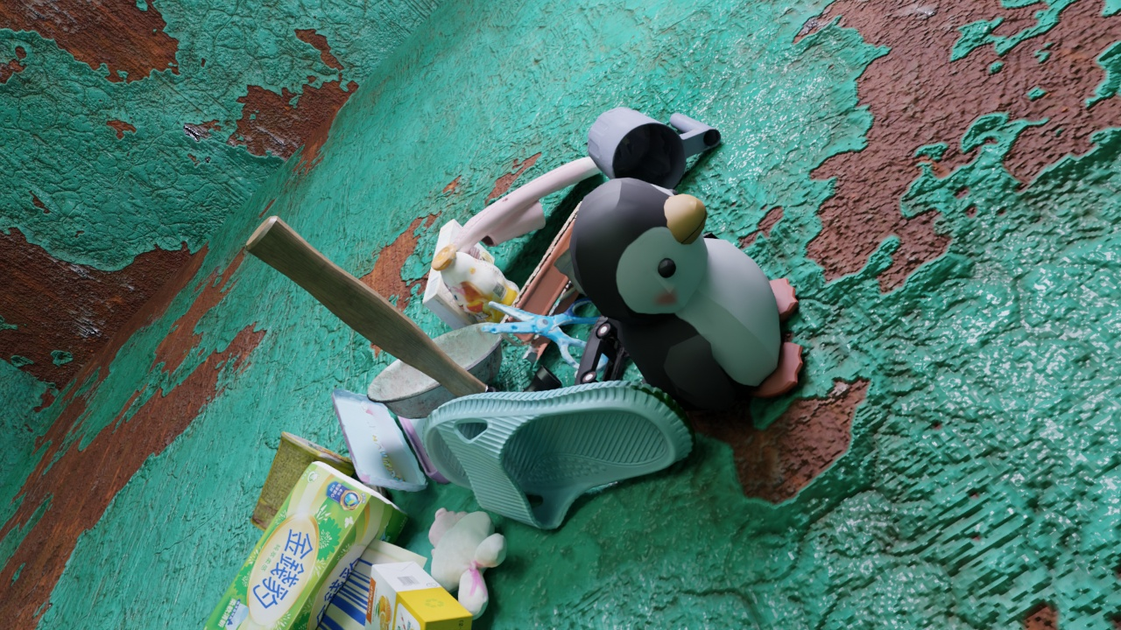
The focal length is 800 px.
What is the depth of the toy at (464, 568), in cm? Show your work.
Edge pixels: (474, 511), (474, 619)
Real size across the view ≈ 9.3 cm
Size in pixels = 619 − 511 = 108 px
Depth = focal length × real size / size in pixels = 800 × 9.3 / 108 = 68.9 cm
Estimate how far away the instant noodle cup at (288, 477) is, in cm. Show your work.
Edge pixels: (296, 435), (262, 529)
Real size across the view ≈ 11.7 cm
Size in pixels = √((296 − 262)² + (529 − 435)²) = 100 px
Depth = focal length × real size / size in pixels = 800 × 11.7 / 100 = 93.6 cm
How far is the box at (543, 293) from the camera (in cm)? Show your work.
Edge pixels: (576, 207), (527, 358)
Real size across the view ≈ 16.7 cm
Size in pixels = √((576 − 527)² + (358 − 207)²) = 159 px
Depth = focal length × real size / size in pixels = 800 × 16.7 / 159 = 84.0 cm
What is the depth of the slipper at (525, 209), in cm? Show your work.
Edge pixels: (457, 250), (597, 167)
Real size across the view ≈ 19.8 cm
Size in pixels = √((597 − 457)² + (250 − 167)²) = 163 px
Depth = focal length × real size / size in pixels = 800 × 19.8 / 163 = 97.2 cm
